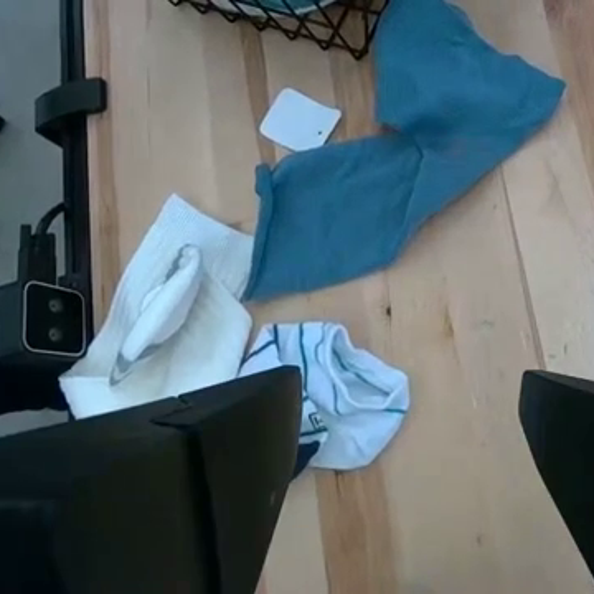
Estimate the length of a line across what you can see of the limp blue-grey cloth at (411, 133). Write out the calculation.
Physical size ~ 18.9 cm
Edge pixels: (283, 294), (485, 41)
Size in the image = sqrt((485 - 283)**2 + (294 - 41)**2) = 324 px
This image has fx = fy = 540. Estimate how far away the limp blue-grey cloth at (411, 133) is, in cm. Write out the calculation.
Depth = focal length * physical size / size in the image = 540 * 18.9 / 324 = 31.5 cm
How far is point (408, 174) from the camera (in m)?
0.310
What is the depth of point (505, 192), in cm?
30.1
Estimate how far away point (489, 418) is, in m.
0.281
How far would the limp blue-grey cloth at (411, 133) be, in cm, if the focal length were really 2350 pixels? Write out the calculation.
Depth = focal length * physical size / size in the image = 2350 * 18.9 / 324 = 137.1 cm
